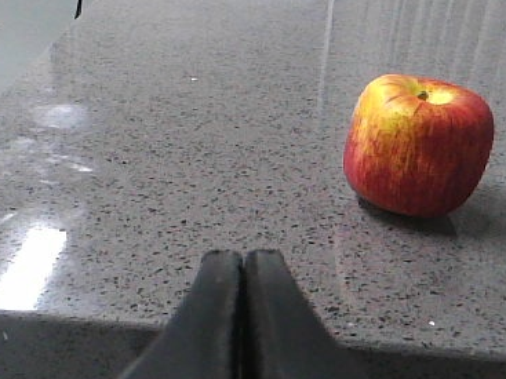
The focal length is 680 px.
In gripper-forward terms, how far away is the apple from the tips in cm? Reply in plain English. Ignoring sideways offset, the apple is ahead of the fingertips along the gripper's axis by 19.4cm.
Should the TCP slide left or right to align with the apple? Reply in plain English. Horizontally, the apple is offset from the gripper to the right.
